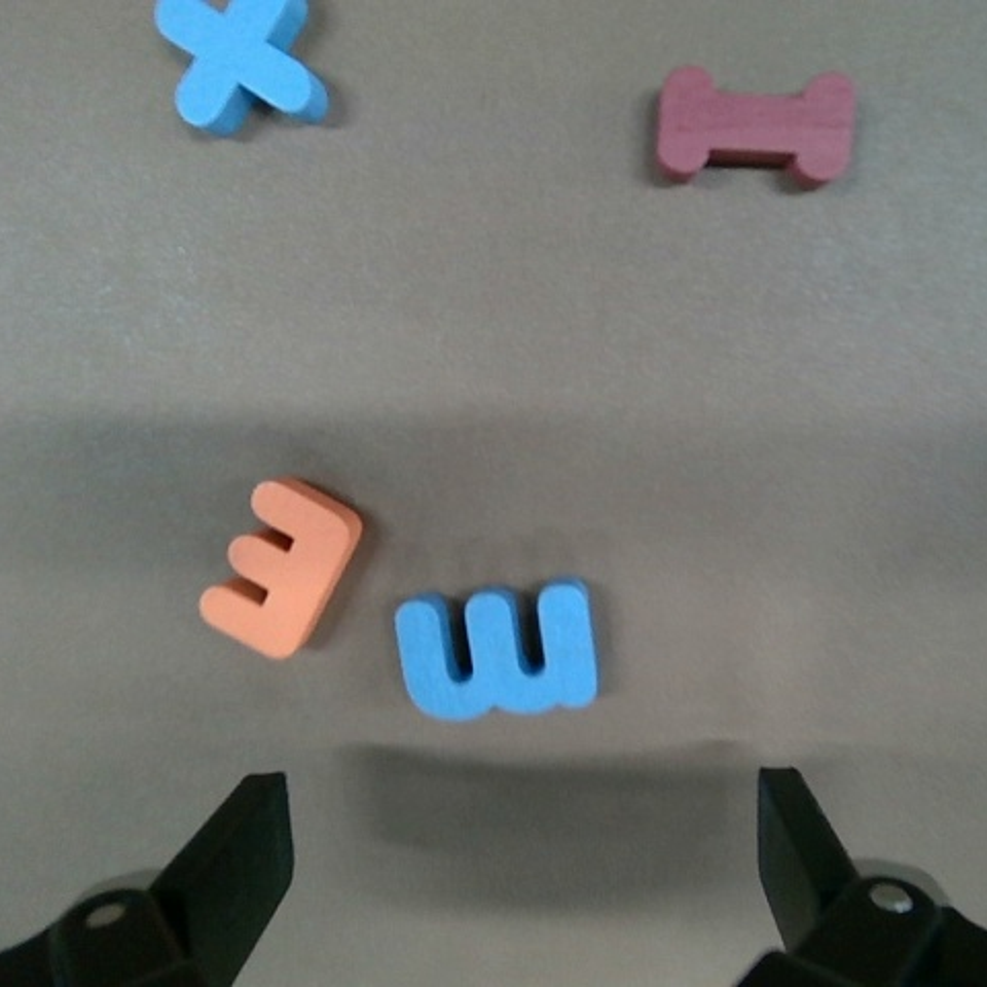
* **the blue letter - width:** 0.9 inches
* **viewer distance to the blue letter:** 5.8 inches
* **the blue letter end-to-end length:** 1.5 inches
